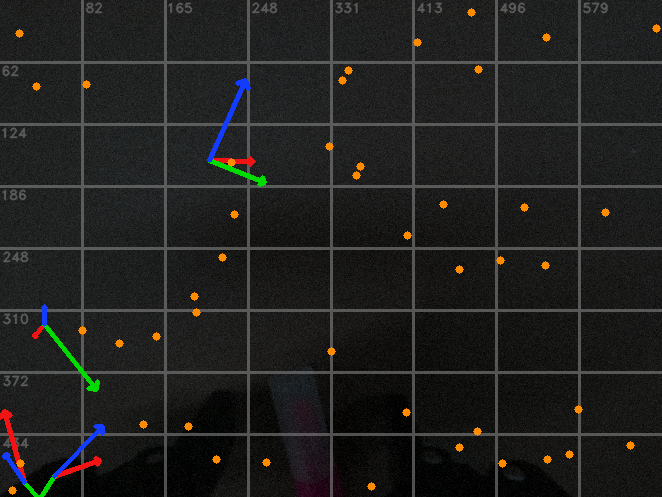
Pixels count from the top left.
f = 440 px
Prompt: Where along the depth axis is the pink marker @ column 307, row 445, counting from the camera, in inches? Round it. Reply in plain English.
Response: 6 inches from the camera.

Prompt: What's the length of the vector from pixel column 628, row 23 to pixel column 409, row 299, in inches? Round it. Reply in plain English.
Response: Looks like 4 inches.

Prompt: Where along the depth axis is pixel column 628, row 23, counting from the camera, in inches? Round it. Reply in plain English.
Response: About 5 inches.

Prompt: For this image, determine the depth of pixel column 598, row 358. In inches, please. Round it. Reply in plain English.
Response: It's 6 inches away.

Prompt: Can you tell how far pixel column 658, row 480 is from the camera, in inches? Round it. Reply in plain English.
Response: Roughly 6 inches.

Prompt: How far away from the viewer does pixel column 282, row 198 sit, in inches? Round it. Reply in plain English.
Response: Roughly 5 inches from the viewpoint.

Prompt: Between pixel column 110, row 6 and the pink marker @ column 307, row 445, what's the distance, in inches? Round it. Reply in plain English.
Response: approx 6 inches

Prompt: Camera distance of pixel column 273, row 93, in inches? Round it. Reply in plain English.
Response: It's 5 inches away.

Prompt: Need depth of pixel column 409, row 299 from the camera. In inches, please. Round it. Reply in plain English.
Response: Depth: 6 inches.

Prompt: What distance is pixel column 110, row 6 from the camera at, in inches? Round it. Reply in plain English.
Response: That's 5 inches.

